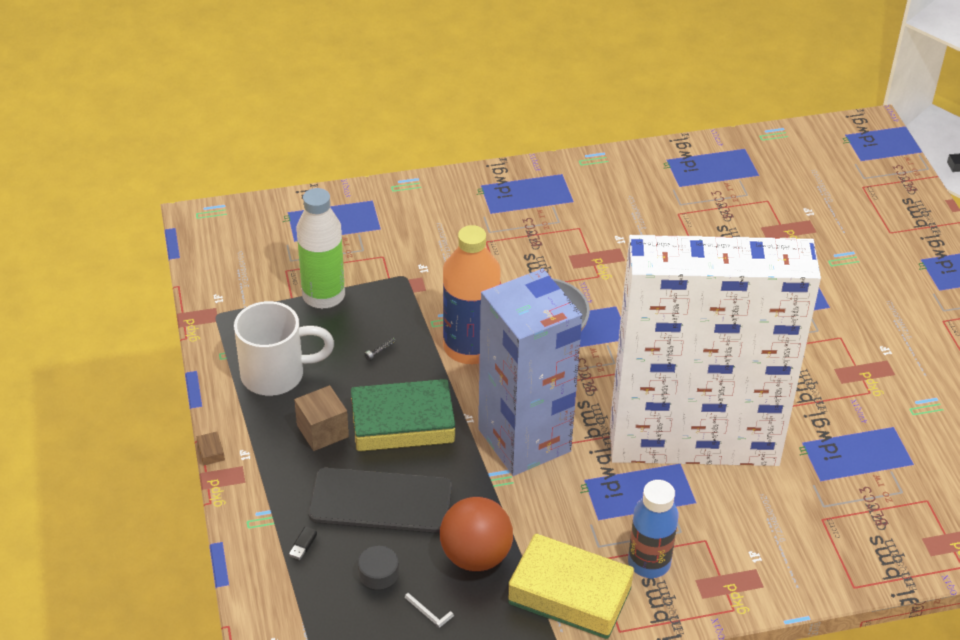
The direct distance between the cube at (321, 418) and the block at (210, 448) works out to 0.12 m.
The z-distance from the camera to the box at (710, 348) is 1.67 m.
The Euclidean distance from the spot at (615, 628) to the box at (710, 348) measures 0.29 m.
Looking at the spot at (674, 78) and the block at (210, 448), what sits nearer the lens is the block at (210, 448).
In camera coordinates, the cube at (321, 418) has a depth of 1.78 m.
